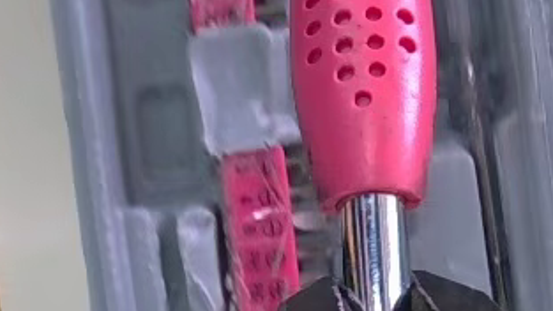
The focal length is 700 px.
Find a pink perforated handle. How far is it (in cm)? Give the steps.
Pixel: (361, 36)
Opposite edges: (290, 13), (430, 9)
Size in pixels = √((430 − 290)² + (13 − 9)²) = 140 px
Actual size ≈ 2.1 cm
Distance = focal length × actual size / size in pixels = 700 × 2.1 / 140 = 10.5 cm
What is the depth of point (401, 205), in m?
0.10
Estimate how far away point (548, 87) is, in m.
0.17
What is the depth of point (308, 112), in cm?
10.1
